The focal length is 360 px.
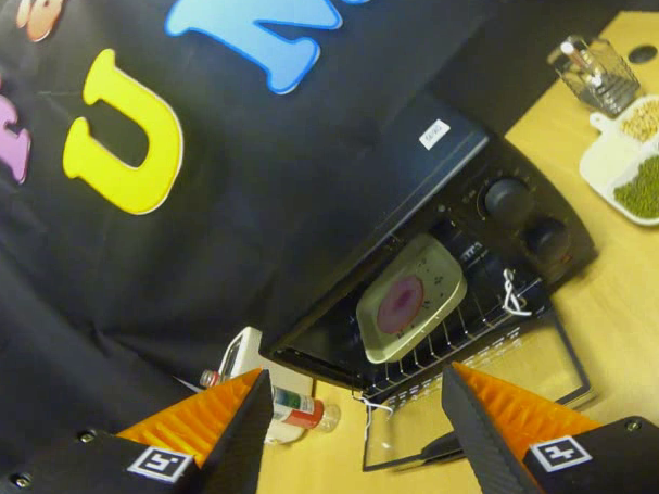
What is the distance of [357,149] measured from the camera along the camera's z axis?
556 mm

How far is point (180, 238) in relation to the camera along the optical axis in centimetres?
70.2

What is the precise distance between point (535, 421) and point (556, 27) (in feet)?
2.08

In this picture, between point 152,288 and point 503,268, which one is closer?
point 503,268

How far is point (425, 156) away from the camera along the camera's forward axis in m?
0.29

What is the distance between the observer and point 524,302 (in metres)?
0.27

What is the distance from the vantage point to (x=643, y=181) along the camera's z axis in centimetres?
23.1

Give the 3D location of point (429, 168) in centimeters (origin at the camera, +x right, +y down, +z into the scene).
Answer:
(8.1, -7.1, 26.8)

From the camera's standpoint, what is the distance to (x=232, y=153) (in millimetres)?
581

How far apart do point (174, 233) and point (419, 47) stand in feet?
2.04

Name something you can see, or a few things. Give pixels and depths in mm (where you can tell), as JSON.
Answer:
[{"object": "oven", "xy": [460, 226], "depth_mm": 258}, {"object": "plate", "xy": [412, 299], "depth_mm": 382}, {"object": "glass holder", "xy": [594, 74]}, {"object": "lowered door", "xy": [536, 371], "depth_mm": 231}]

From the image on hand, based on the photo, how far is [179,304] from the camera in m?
0.80

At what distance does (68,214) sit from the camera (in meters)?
0.68

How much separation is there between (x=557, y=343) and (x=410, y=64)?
474 mm

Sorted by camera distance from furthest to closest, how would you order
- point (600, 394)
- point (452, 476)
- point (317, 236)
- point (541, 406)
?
point (317, 236)
point (452, 476)
point (600, 394)
point (541, 406)

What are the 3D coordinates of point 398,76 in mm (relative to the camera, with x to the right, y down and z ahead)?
(105, -299, 474)

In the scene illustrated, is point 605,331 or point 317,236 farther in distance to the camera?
point 317,236

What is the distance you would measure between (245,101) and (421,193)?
40.7 cm
